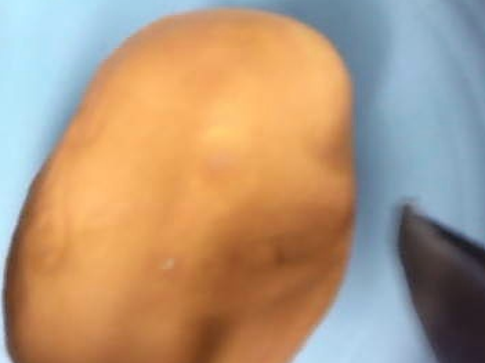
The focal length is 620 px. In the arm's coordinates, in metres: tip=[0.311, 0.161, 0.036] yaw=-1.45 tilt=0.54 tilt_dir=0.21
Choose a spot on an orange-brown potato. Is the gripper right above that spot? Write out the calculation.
Orange-brown potato: pixel (184, 233)
Where the gripper would land: (184, 221)
Error right in the picture ≈ 0.002 m
Error up in the picture ≈ 0.000 m
Picture right, in the arm's axes = (cos(yaw), sin(yaw)) = (cos(-1.45), sin(-1.45)) = (0.121, -0.993)
Picture up, in the arm's axes = (-sin(yaw), cos(yaw)) = (0.993, 0.121)
Move = error right · picture right + error up · picture up = 0.002 · (0.121, -0.993) + 0.000 · (0.993, 0.121) = (0.000, -0.002) m
Target = tip + move = (0.311, 0.161) + (0.000, -0.002) = (0.311, 0.159) m
Length of the move = √(0.000² + (-0.002)²) = 0.002 m
Lined up (within 0.02 m)? 0.002 < 0.02, so yes
